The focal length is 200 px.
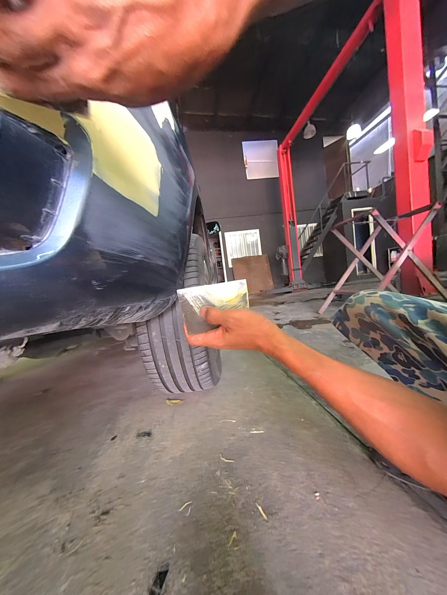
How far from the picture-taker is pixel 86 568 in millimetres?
372

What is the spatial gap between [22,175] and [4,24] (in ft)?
0.371

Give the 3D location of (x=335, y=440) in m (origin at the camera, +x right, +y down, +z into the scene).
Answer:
(0.333, 0.425, 0.592)

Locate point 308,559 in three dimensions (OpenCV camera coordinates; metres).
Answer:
(0.146, 0.453, 0.344)

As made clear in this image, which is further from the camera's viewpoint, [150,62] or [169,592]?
[169,592]

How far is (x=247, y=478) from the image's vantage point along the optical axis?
0.492 metres

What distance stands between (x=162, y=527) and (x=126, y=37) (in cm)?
72.0

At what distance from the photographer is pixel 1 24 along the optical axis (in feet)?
0.418

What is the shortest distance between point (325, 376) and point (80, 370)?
65.27 inches

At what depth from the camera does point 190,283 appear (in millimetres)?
687

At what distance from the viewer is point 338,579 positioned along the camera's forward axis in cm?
31.9

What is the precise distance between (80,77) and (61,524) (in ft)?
2.568

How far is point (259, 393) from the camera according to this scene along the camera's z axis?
0.852m

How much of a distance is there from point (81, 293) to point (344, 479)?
2.237ft

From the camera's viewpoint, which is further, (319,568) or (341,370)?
(319,568)

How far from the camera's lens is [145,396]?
0.942 metres

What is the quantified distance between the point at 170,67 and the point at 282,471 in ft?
2.399

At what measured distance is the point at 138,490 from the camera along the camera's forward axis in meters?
0.502

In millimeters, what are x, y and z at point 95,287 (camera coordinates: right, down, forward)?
(-187, -15, 293)

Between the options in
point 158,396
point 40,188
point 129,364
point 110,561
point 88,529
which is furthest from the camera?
point 129,364

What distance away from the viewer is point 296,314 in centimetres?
245.6

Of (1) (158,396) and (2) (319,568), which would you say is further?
(1) (158,396)

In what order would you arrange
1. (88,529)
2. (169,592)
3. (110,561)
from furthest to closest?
1. (88,529)
2. (110,561)
3. (169,592)
